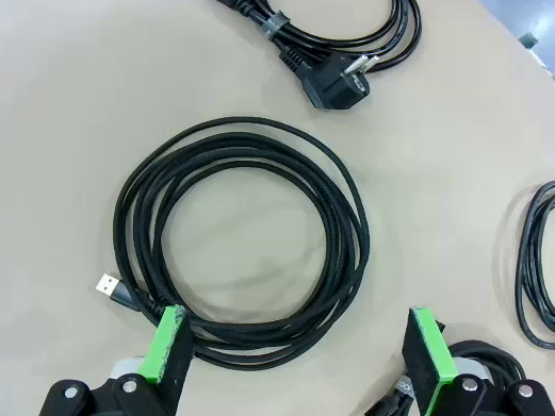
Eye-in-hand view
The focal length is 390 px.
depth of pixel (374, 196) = 27cm
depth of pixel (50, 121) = 24cm
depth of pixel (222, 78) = 27cm
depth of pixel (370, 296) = 26cm
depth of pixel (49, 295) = 23cm
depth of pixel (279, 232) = 26cm
